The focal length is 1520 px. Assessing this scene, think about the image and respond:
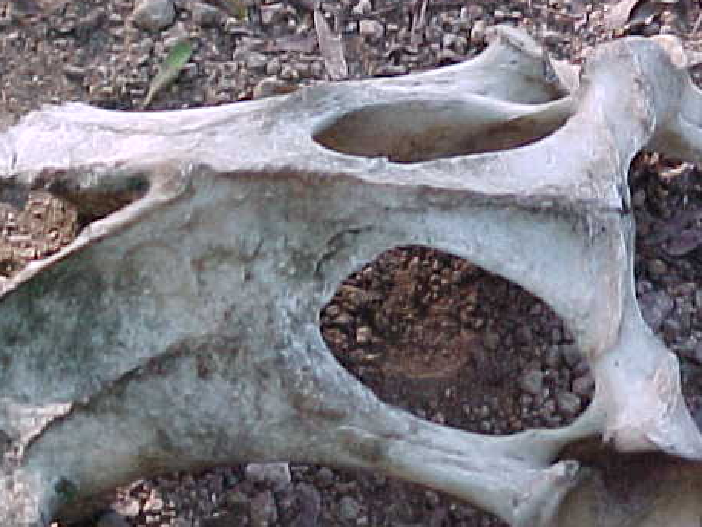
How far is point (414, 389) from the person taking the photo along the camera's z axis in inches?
100

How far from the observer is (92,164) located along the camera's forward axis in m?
2.18

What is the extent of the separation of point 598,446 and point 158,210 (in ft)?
2.24

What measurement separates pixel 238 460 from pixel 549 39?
1.23 metres

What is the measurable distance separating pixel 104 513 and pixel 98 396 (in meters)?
0.41

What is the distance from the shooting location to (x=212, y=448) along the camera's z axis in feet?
7.06

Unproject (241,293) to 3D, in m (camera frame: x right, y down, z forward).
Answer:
(-0.15, 0.04, 2.08)

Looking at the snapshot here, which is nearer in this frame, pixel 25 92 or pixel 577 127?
pixel 577 127

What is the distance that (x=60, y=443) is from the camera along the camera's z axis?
2.12 m

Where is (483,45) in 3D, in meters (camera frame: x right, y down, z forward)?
(0.26, -0.43, 2.99)

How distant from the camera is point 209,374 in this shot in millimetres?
2094

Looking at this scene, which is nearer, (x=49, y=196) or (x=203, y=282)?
(x=203, y=282)

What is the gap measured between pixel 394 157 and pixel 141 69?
69 centimetres

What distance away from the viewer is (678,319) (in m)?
2.64

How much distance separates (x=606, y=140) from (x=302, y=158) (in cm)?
48

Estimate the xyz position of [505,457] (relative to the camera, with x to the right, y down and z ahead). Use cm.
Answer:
(21, 27, 211)

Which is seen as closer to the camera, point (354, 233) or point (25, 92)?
point (354, 233)

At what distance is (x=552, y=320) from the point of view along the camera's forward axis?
2.62m

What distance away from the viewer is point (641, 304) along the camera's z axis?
104 inches

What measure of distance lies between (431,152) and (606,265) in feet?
1.48

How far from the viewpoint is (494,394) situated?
2.55m
